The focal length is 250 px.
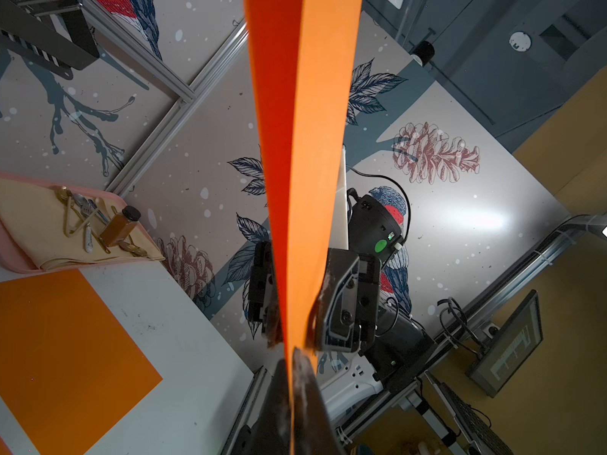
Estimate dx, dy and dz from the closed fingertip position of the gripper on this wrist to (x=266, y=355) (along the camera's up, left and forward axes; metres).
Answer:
(-0.337, 0.118, 0.729)

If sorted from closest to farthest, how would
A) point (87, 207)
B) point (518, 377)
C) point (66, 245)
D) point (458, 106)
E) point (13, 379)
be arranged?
1. point (13, 379)
2. point (66, 245)
3. point (87, 207)
4. point (458, 106)
5. point (518, 377)

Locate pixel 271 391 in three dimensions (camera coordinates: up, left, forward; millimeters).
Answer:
(-45, 10, 75)

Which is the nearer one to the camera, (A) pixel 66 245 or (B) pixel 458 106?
(A) pixel 66 245

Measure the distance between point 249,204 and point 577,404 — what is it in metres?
1.10

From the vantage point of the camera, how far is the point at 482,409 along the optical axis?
2.665 ft

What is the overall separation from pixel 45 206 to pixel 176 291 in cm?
36.6

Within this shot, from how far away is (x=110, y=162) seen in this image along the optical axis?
78.4 cm

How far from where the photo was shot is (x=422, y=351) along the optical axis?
443 mm

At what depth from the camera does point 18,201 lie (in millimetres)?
527

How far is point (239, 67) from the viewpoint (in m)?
0.79

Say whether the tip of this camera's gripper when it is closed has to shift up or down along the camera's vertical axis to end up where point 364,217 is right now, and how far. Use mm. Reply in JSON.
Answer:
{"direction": "up", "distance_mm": 59}

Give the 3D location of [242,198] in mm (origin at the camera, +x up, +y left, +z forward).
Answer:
(86, 198, 808)

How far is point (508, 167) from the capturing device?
0.73 meters

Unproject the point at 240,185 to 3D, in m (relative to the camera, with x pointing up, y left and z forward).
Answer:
(0.125, 0.203, 0.807)

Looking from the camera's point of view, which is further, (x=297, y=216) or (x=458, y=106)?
(x=458, y=106)

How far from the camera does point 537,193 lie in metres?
0.72

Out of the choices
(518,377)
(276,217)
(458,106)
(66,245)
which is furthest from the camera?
(518,377)

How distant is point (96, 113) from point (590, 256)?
4.631 ft

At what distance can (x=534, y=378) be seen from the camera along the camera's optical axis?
79.7 centimetres

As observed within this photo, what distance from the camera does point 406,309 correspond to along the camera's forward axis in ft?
2.55

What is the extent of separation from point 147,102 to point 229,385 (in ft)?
2.57

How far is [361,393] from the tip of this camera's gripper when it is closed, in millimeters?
467

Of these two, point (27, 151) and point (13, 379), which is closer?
point (13, 379)

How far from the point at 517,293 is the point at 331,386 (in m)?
0.61

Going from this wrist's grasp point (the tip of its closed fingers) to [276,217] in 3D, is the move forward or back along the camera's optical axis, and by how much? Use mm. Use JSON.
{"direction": "back", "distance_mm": 23}

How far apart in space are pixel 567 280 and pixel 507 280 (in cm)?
21.4
